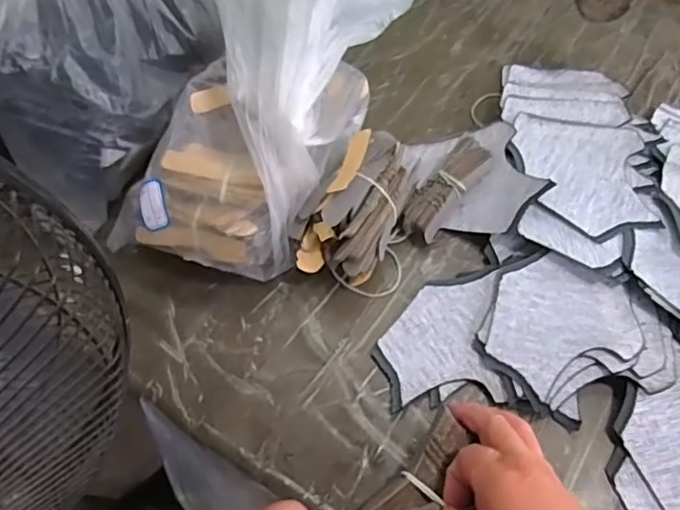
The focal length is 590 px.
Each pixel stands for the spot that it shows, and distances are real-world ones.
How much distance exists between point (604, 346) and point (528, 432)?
0.094m

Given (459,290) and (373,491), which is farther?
(459,290)

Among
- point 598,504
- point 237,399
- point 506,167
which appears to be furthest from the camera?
point 506,167

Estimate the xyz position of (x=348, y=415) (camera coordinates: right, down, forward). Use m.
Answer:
(0.006, 0.114, 0.419)

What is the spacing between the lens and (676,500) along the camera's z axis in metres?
0.370

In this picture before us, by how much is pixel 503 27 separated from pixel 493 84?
9.0cm

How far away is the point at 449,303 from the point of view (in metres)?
0.457

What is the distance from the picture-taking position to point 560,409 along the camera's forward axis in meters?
0.407

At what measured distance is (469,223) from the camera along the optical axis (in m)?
0.485

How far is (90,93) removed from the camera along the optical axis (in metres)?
0.439

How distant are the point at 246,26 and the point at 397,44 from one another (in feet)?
0.850

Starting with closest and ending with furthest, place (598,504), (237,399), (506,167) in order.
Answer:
(598,504) → (237,399) → (506,167)

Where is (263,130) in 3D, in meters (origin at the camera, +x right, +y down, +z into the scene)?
(-0.052, -0.085, 0.408)

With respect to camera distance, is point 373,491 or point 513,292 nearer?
point 373,491

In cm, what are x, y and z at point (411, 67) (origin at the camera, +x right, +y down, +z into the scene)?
(7.4, -19.2, 60.4)

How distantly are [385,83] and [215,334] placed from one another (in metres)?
0.305

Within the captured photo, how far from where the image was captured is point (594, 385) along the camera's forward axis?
417 millimetres

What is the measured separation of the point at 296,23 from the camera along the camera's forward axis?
39.8 cm

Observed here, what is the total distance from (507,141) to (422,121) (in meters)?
0.098

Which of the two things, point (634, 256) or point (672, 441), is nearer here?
point (672, 441)

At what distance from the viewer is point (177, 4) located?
1.533ft

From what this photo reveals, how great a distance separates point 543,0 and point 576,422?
1.552ft

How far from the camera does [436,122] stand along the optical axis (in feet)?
1.849
